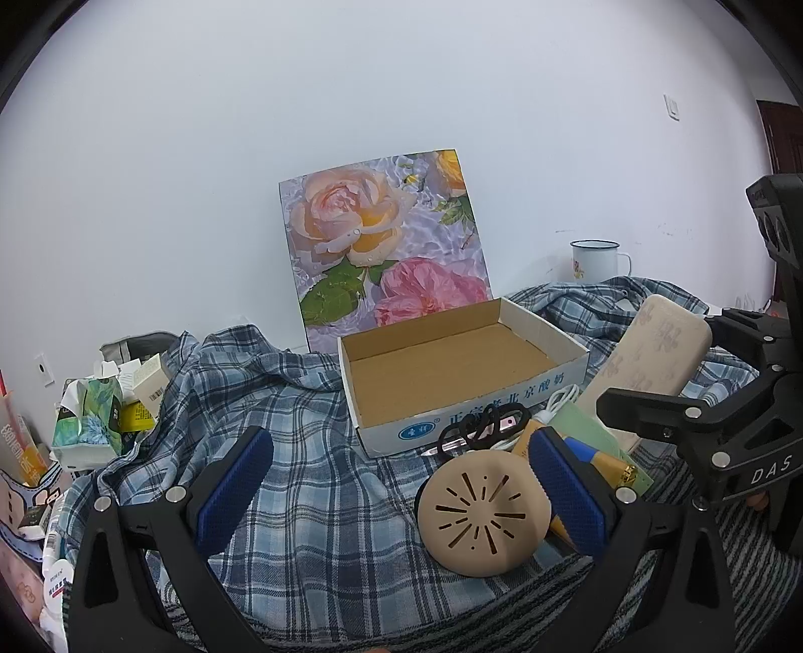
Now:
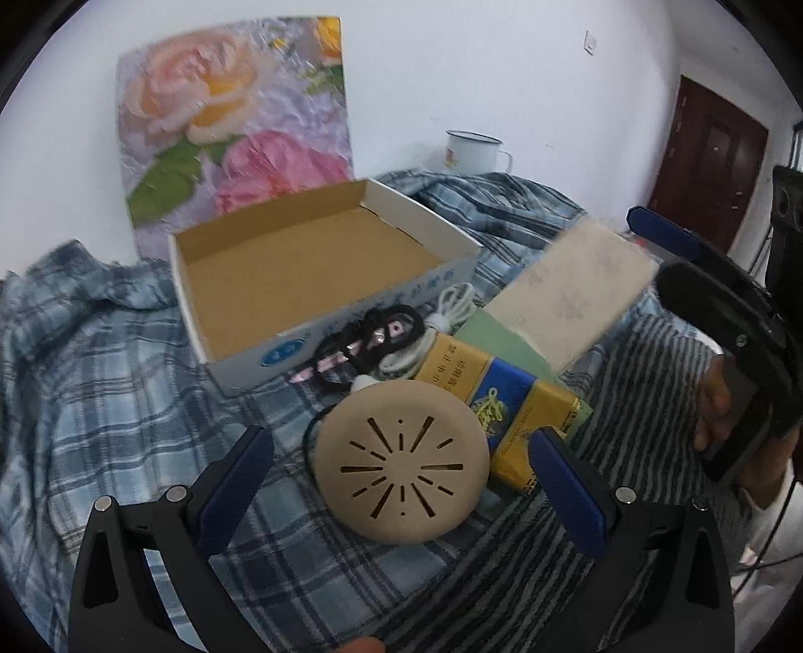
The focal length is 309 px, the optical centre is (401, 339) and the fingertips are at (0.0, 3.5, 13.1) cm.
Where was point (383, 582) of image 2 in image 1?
[440, 599]
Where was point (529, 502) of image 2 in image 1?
[579, 557]
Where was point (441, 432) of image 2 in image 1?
[513, 488]
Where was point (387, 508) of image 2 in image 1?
[462, 541]
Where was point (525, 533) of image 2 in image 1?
[568, 582]
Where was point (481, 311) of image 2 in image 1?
[572, 403]
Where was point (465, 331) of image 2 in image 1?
[556, 419]
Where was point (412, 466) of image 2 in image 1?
[488, 512]
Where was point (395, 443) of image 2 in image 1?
[479, 493]
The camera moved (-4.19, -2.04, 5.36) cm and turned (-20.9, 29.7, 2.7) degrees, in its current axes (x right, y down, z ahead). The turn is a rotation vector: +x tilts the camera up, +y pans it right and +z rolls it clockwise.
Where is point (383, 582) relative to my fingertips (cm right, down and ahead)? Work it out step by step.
Same point in image 1: (440, 599)
Lens distortion: too large to triangulate
Estimated depth ≈ 11.2 cm
Right of the camera ≈ -0.8 cm
Down from the camera ≈ 11.5 cm
Offset = (right, down, depth) − fingertips = (-0.8, 11.5, 11.2) − (0.0, 3.5, 13.1) = (-0.8, 8.0, -1.9) cm
Is that point where the fingertips would close? no
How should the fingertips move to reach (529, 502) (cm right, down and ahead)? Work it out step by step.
Same point in image 1: (579, 557)
Lens distortion: too large to triangulate
Estimated depth ≈ 13.9 cm
Right of the camera ≈ 6.9 cm
Down from the camera ≈ 8.7 cm
Offset = (right, down, depth) − fingertips = (6.9, 8.7, 13.9) − (0.0, 3.5, 13.1) = (6.9, 5.2, 0.8) cm
Is that point where the fingertips would close? no
